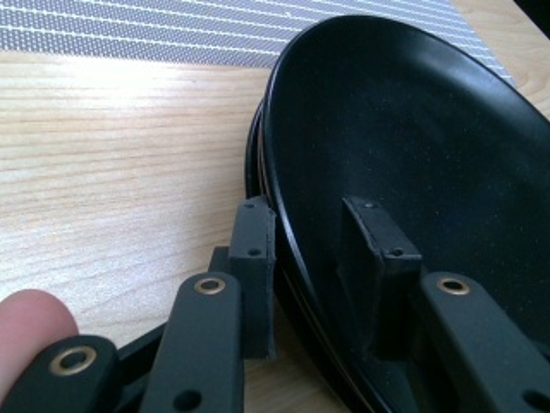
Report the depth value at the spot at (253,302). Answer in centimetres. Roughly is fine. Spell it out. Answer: eight centimetres
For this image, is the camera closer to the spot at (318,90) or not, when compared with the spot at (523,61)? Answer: yes
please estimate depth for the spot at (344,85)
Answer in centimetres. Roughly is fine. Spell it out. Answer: eighteen centimetres
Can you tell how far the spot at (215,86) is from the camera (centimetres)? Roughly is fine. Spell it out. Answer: nineteen centimetres
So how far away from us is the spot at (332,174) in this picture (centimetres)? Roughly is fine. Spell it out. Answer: sixteen centimetres
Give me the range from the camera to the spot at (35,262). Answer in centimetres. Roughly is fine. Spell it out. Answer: twelve centimetres
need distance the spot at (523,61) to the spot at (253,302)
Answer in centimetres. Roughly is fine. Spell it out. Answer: forty-seven centimetres
